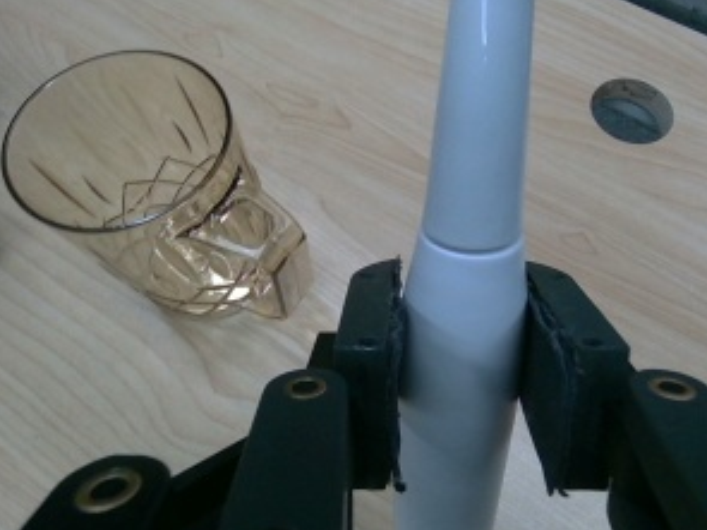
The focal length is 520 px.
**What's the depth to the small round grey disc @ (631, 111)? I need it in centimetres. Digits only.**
30.1

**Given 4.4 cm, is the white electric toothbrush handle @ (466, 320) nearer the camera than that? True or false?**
False.

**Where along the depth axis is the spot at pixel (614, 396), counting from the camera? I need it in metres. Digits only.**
0.070

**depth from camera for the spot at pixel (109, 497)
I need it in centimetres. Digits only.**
6.1

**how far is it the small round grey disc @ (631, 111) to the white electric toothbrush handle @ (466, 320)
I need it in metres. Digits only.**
0.284

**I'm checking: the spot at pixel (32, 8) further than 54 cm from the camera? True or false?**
False.

